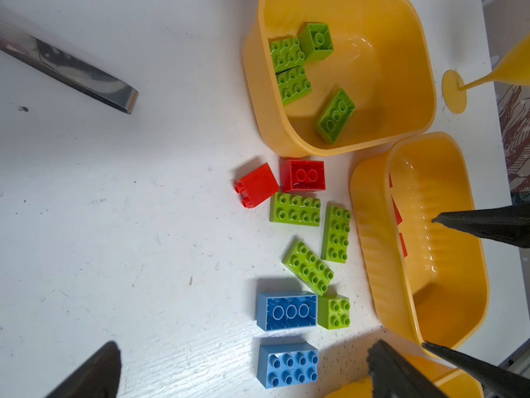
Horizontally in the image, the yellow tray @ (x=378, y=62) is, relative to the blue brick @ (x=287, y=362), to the right.
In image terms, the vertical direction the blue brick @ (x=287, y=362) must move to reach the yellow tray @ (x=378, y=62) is up.
